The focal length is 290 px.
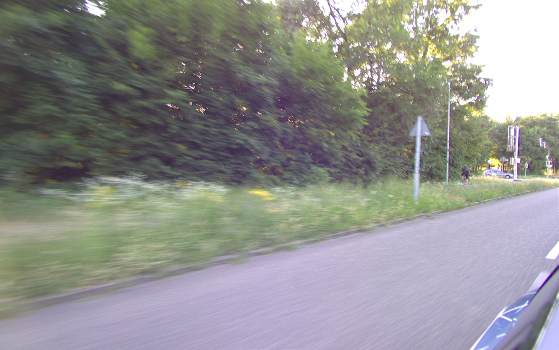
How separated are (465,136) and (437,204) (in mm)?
20249

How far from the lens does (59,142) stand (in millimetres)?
7939

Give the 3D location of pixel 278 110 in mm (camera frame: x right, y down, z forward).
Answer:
(101, -2517, 12440)

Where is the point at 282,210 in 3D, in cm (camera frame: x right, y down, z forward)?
(13, 78, 603)

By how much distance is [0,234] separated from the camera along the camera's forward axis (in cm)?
392

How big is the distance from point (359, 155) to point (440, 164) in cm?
1349

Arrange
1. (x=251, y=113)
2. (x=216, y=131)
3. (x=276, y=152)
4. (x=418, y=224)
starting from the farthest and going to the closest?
(x=276, y=152) → (x=251, y=113) → (x=216, y=131) → (x=418, y=224)

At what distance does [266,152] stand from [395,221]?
568 cm

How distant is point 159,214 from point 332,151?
35.6 ft

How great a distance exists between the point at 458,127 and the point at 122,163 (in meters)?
26.7

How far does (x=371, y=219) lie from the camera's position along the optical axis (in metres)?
7.57

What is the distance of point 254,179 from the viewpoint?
1295cm

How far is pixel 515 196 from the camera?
16.7m

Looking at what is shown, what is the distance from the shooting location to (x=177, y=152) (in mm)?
9831

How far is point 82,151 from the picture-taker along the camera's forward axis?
28.9 ft

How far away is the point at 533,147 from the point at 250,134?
86073mm

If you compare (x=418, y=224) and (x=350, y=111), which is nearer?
(x=418, y=224)

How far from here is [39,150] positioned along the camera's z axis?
774 centimetres

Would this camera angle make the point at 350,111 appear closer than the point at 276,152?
No

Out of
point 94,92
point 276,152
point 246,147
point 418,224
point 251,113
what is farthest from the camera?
point 276,152

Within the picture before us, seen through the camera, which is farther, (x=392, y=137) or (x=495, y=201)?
(x=392, y=137)

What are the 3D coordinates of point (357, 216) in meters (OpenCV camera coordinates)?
(2.20, 1.15, 7.80)

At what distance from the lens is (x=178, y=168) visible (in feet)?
32.6
